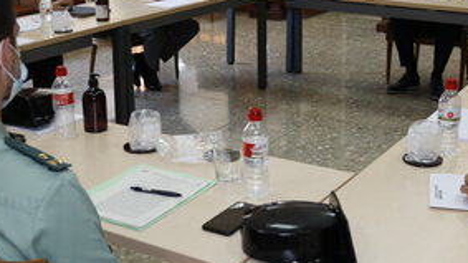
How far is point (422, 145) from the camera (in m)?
2.20
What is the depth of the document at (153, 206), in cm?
196.7
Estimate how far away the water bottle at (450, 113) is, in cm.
230.5
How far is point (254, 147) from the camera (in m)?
2.00
